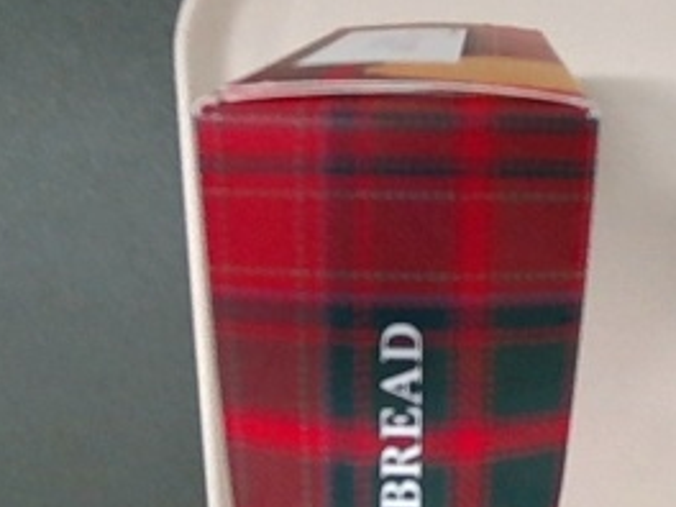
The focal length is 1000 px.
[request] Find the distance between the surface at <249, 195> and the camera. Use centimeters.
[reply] 10.6 centimeters
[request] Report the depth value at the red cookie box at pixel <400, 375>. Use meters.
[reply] 0.107 meters
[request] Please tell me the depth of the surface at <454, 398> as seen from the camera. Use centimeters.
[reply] 10.8 centimeters
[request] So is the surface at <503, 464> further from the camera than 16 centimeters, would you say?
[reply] no
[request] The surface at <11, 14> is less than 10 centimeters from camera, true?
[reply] no
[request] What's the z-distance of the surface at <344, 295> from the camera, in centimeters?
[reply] 10.5 centimeters
